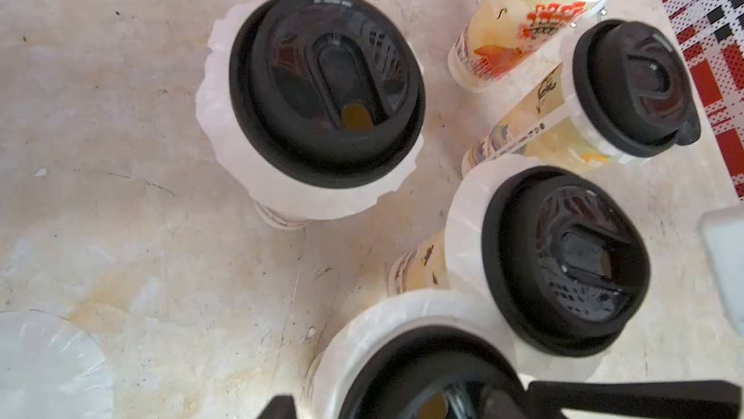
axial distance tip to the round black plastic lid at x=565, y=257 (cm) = 8.4
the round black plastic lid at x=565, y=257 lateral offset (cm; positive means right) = +8.1
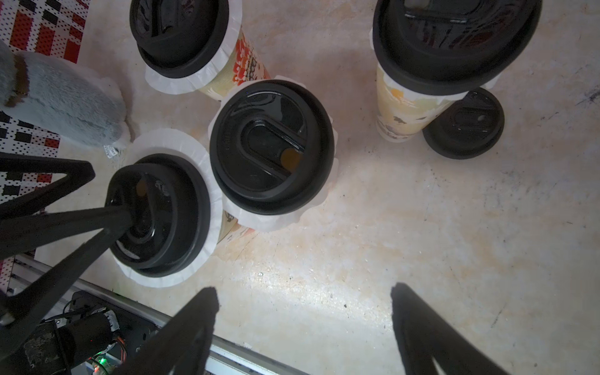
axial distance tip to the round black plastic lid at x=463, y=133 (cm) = 20.0
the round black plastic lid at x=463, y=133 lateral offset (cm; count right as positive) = +19.9
